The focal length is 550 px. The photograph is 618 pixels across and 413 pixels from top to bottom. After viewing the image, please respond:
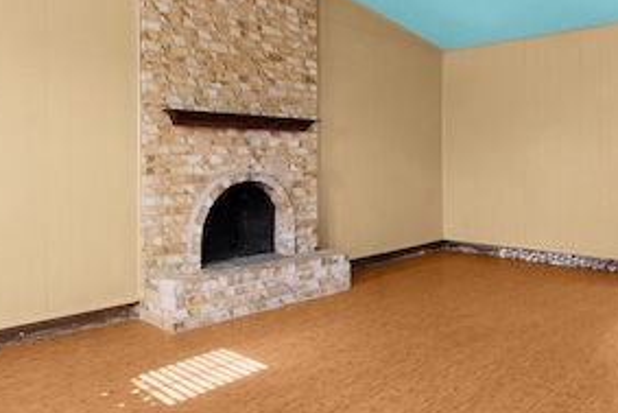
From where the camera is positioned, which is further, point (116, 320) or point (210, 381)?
point (116, 320)

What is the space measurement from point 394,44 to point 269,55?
210 cm

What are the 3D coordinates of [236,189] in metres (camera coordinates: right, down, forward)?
(-0.70, -0.20, 5.42)

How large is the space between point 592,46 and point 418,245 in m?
3.14

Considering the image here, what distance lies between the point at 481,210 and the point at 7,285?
5485mm

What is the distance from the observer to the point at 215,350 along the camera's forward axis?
383 centimetres

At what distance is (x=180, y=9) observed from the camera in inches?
179

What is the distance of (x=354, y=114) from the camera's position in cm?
623

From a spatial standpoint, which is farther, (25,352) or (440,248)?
(440,248)

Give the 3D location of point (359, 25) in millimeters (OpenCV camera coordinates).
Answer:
(596, -2133, 6187)

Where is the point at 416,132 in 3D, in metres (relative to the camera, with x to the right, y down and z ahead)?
(1.41, -1.00, 7.03)

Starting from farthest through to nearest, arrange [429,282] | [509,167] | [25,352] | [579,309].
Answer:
[509,167]
[429,282]
[579,309]
[25,352]

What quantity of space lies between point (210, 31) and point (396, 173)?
3.04m

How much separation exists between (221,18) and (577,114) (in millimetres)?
4198

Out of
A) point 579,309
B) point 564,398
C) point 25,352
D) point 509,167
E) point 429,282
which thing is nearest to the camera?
point 564,398

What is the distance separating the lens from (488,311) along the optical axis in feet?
15.3

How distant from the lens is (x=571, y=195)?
20.9 feet

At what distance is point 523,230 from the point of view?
6802 mm

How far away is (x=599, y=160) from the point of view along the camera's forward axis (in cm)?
610

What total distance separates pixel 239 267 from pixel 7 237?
1826 mm

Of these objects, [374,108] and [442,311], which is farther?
[374,108]

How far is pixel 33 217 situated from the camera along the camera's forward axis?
4003mm

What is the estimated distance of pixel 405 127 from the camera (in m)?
6.86
